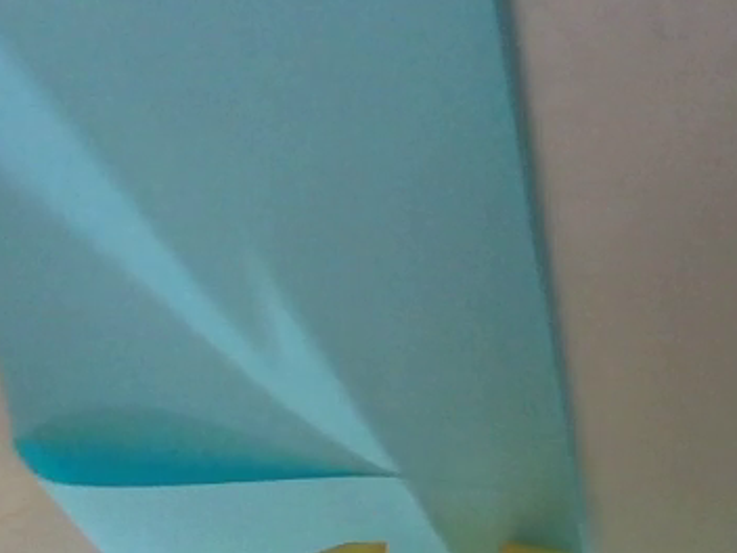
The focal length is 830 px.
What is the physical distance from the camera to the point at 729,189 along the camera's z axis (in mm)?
66

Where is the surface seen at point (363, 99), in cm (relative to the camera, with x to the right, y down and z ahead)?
(0.0, -1.8, 8.4)

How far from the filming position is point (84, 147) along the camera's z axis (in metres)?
0.111

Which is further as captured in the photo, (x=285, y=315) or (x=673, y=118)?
(x=285, y=315)

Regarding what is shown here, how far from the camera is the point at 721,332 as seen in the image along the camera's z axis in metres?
0.070

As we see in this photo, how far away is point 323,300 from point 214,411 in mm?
28

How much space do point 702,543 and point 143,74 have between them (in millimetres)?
81

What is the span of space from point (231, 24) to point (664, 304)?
0.054 m

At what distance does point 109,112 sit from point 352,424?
1.94 inches

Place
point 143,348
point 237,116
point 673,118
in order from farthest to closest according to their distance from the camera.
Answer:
point 143,348 > point 237,116 > point 673,118

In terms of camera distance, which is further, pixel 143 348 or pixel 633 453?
pixel 143 348

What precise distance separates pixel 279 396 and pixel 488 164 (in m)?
0.043

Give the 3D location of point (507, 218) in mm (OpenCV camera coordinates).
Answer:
(13, -6, 79)

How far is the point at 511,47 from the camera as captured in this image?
7.4cm

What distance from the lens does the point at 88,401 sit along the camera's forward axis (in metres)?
0.129

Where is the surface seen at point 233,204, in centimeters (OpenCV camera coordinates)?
(-1.6, -0.8, 9.9)

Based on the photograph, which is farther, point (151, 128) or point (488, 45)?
point (151, 128)

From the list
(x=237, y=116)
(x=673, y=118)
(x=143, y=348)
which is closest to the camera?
(x=673, y=118)

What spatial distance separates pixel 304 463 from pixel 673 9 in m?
0.069

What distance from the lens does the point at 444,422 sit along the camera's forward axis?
9.1 centimetres

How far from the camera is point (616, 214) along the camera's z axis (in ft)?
0.238

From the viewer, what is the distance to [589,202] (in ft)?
0.242

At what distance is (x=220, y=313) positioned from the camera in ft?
0.347
